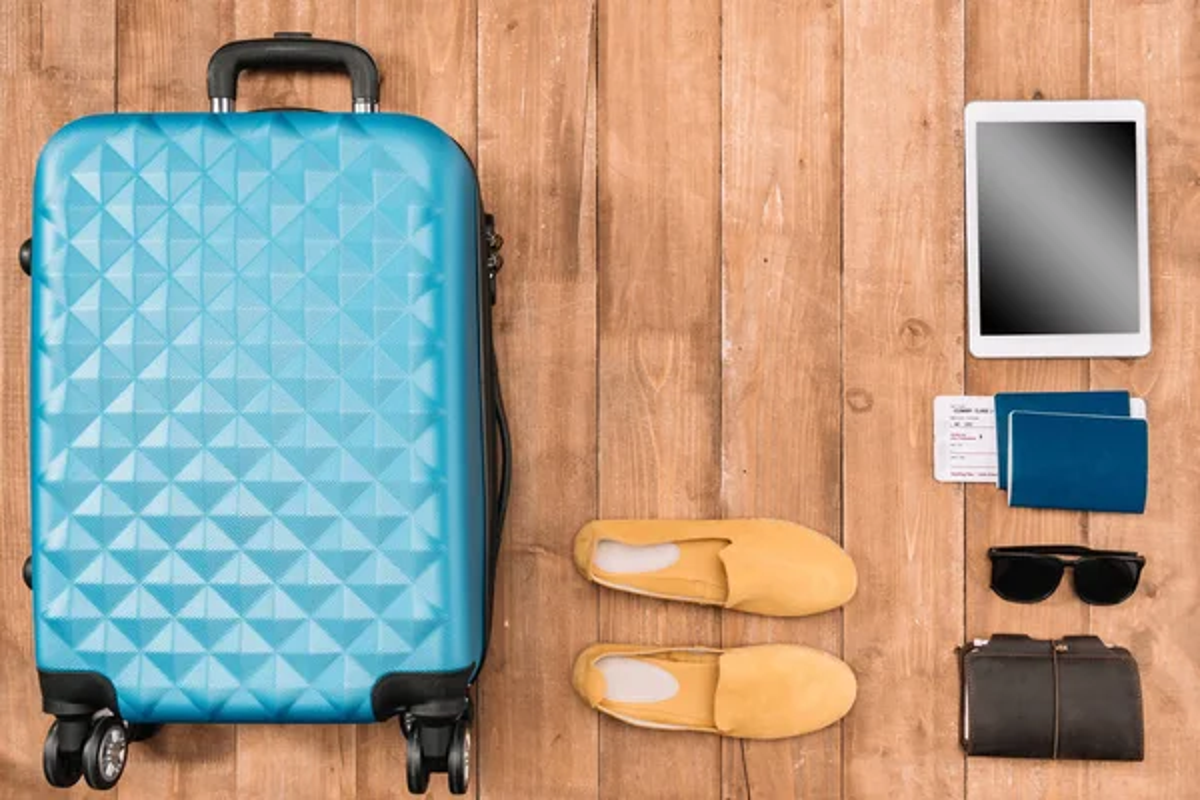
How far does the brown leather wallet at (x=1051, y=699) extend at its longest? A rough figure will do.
6 inches.
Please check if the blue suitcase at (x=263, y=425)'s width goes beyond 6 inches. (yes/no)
Yes.
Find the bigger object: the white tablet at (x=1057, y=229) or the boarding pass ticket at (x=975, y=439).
The white tablet.
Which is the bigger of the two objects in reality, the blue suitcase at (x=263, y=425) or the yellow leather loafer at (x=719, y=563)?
The blue suitcase.
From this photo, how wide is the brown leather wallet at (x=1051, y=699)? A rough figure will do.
4 inches.
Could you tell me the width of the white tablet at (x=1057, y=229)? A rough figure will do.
7 inches.
